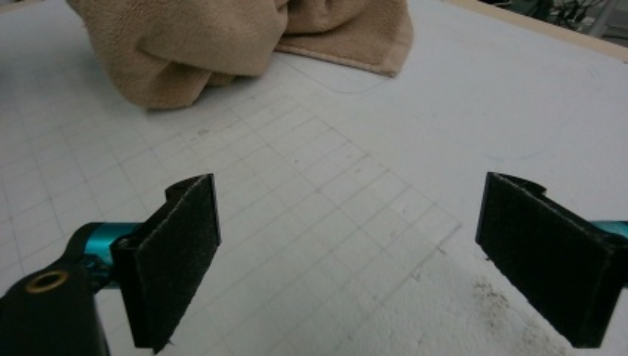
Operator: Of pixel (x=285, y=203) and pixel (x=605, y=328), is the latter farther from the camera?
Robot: No.
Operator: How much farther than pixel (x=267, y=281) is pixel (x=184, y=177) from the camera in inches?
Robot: 2.0
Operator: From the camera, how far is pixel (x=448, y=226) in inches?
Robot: 7.5
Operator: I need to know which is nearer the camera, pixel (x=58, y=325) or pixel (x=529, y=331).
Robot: pixel (x=58, y=325)
